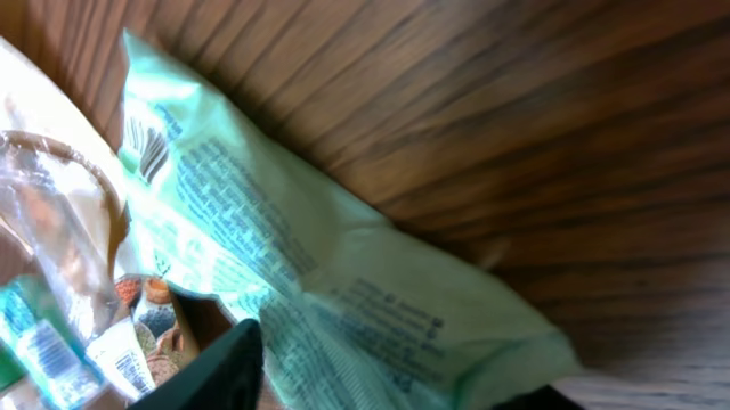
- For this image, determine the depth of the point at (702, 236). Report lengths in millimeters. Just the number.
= 62
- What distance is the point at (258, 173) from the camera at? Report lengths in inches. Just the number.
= 3.4
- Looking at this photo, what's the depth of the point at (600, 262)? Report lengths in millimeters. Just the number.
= 72
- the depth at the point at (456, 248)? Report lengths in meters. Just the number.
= 0.086
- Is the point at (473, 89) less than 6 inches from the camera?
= Yep
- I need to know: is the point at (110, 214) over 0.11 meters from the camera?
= Yep
